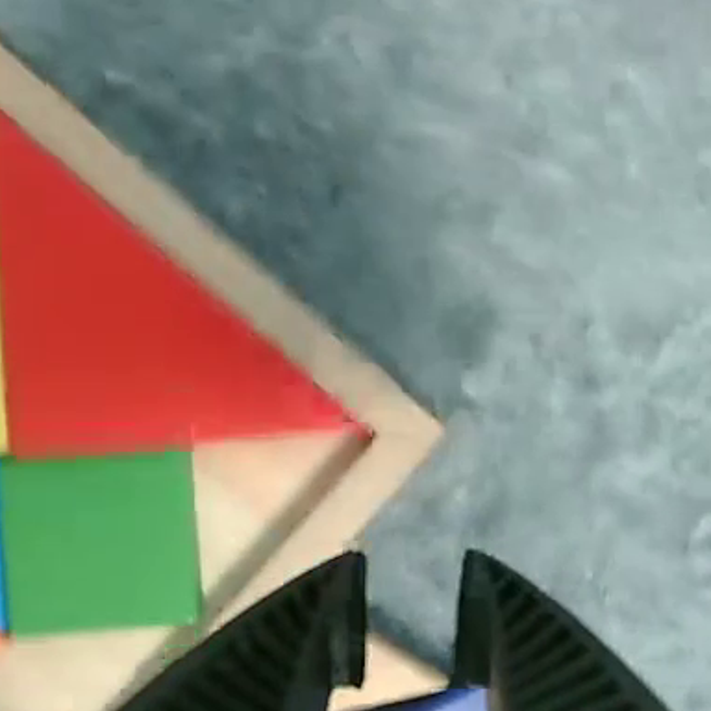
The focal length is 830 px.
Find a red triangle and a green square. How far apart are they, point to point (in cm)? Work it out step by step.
Red triangle: at (124, 358), depth: about 16.0 cm
Green square: at (99, 528), depth: about 15.9 cm
Difference across the image: about 3.3 cm
Depth difference = 16.0 - 15.9 = 0.1 cm
Straight-line distance = sqrt(difference across the image^2 + depth difference^2) = sqrt(3.3^2 + 0.1^2) = 3.3 cm
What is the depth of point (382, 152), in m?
0.174
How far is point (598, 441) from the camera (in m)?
0.179
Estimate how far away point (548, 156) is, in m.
0.178
